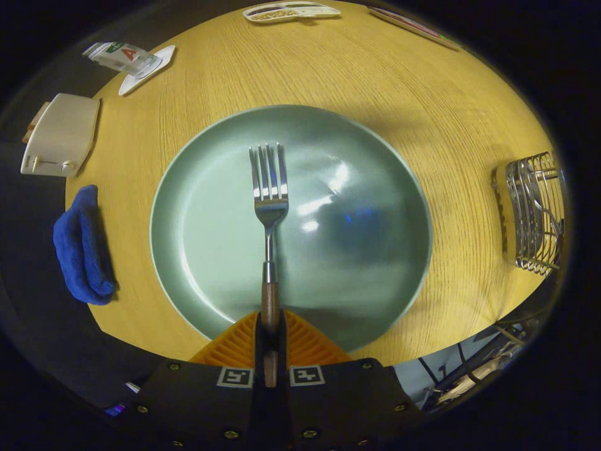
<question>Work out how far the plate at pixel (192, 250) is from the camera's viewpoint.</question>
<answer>Looks like 14.9 cm.</answer>
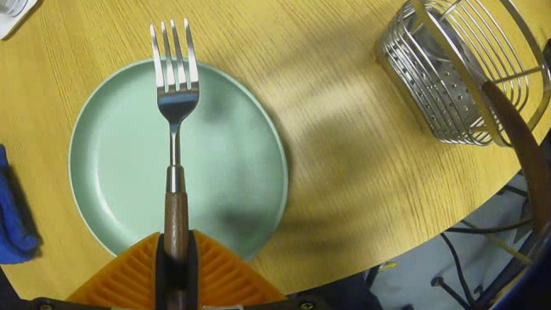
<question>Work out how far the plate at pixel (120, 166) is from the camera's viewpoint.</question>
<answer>Looks like 22.2 cm.</answer>
